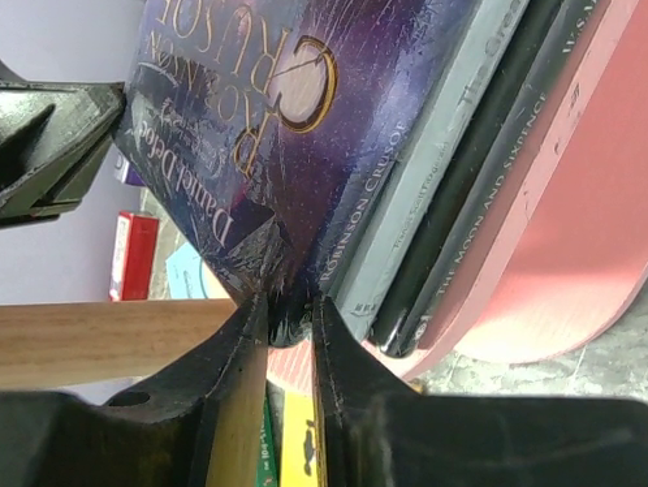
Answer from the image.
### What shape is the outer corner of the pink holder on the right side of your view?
The pink holder's outer corner is rounded.

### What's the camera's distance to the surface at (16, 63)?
around 705 millimetres

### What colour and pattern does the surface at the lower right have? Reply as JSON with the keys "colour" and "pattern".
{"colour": "grey", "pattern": "marbled"}

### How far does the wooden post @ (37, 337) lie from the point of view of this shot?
around 164 millimetres

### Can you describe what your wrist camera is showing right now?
Dark gripper fingers are at the lower edge of a purple copy of Robinson Crusoe, which stands beside other books in a pink holder, with a wooden bar to the left and a grey marbled surface below.

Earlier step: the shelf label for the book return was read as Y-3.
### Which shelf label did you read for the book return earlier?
The shelf label for the book return was Y-3.

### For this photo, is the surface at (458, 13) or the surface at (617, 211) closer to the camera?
the surface at (458, 13)

